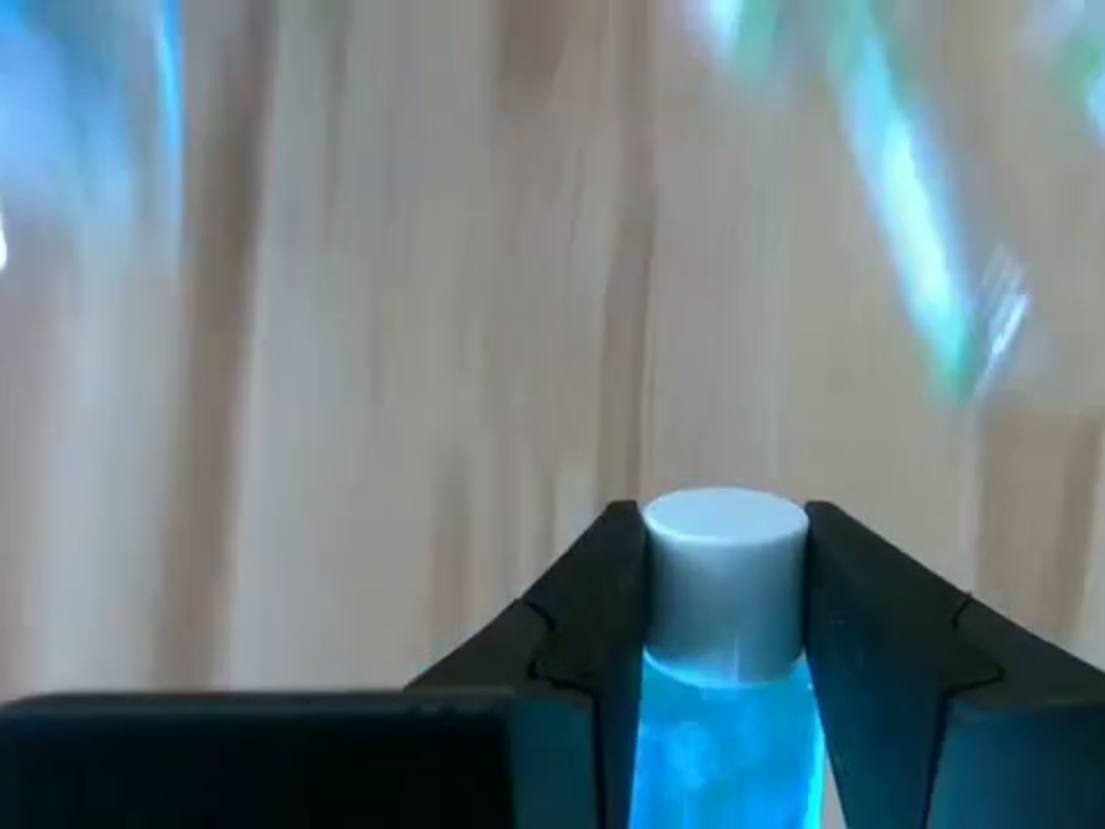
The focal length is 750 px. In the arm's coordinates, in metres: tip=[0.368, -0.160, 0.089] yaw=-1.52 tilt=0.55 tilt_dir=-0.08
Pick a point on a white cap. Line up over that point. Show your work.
White cap: at (726, 549)
Where the gripper would land: (716, 551)
Offset right in the image: about -0.003 m
Offset up in the image: about -0.001 m
Image right, in the arm's axes = (cos(yaw), sin(yaw)) = (cos(-1.52), sin(-1.52)) = (0.051, -0.999)
Image up, in the arm's axes = (-sin(yaw), cos(yaw)) = (0.999, 0.051)
Move = offset right * image right + offset up * image up = -0.003 * (0.051, -0.999) + (-0.001) * (0.999, 0.051) = (-0.001, 0.003) m
New position = tip + move = (0.368, -0.160) + (-0.001, 0.003) = (0.367, -0.157) m
Length of the move = sqrt((-0.001)^2 + 0.003^2) = 0.003 m
Lined up before moving (within 0.02 m)? 0.003 < 0.02, so yes
